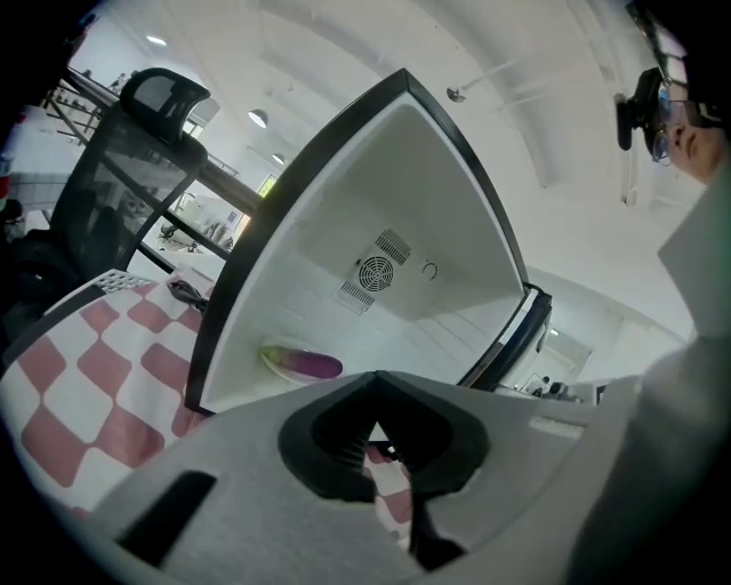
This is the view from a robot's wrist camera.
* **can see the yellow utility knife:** no
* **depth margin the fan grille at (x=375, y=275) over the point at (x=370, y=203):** 64 millimeters
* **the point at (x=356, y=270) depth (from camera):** 389 millimeters
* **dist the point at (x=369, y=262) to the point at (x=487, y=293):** 284 millimeters
